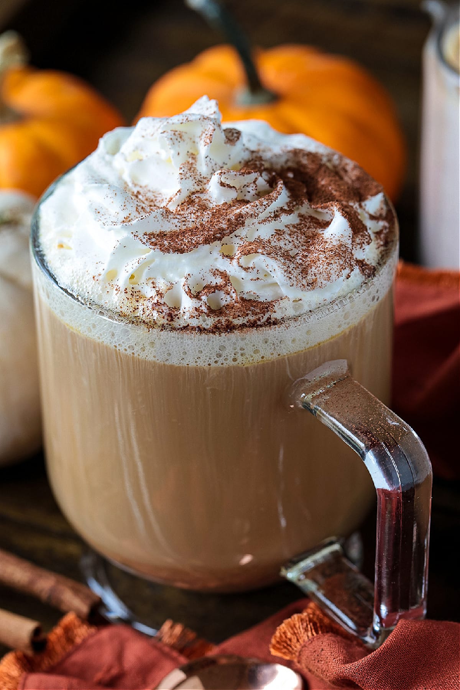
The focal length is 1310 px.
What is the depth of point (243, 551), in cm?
31.0
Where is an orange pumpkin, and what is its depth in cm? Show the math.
Location: (297, 103)
Endpoints: (168, 72), (400, 131)
Size in the image = √((400 - 168)² + (131 - 72)²) = 239 px
Physical size ≈ 8.8 cm
Depth = focal length × physical size / size in the image = 1310 × 8.8 / 239 = 48.2 cm
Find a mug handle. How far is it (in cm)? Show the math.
Location: (393, 510)
Endpoints: (343, 359), (380, 643)
Size in the image = √((380 - 343)² + (643 - 359)²) = 286 px
Physical size ≈ 6.2 cm
Depth = focal length × physical size / size in the image = 1310 × 6.2 / 286 = 28.4 cm
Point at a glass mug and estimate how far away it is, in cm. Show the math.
Location: (232, 443)
Endpoints: (42, 388), (429, 502)
Size in the image = √((429 - 42)² + (502 - 388)²) = 403 px
Physical size ≈ 9.1 cm
Depth = focal length × physical size / size in the image = 1310 × 9.1 / 403 = 29.6 cm
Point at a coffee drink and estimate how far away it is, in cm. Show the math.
Location: (209, 343)
Endpoints: (192, 585), (212, 102)
Size in the image = √((212 - 192)² + (585 - 102)²) = 483 px
Physical size ≈ 10.9 cm
Depth = focal length × physical size / size in the image = 1310 × 10.9 / 483 = 29.6 cm
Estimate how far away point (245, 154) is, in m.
0.305
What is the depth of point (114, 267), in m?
0.281
